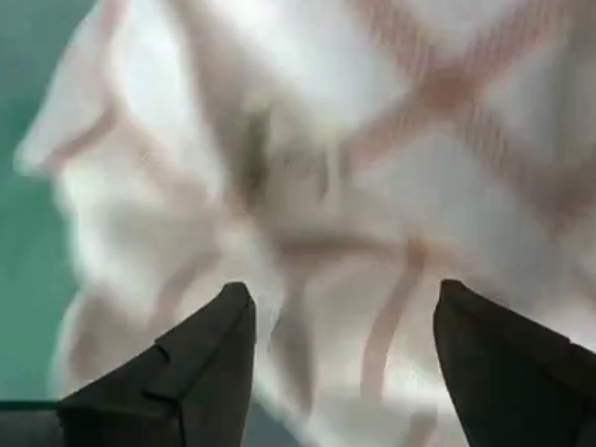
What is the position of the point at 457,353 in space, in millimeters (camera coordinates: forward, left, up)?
(92, -31, -25)

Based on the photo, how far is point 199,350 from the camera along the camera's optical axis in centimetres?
7.2

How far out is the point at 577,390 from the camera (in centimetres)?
6.0

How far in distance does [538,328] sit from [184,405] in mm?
59

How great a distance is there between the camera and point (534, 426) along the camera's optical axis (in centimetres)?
6.8

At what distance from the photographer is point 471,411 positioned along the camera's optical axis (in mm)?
88

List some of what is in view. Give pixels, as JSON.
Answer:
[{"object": "grid-lined towel", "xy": [459, 144]}]

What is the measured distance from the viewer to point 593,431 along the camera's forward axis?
0.06 meters

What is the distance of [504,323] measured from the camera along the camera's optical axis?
8.2cm

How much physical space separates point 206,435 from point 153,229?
11.1 centimetres

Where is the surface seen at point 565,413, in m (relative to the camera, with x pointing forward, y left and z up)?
(0.061, -0.034, -0.024)

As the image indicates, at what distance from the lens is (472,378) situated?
0.285 feet

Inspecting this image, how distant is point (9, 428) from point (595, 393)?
0.06 meters

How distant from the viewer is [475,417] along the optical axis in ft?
0.28
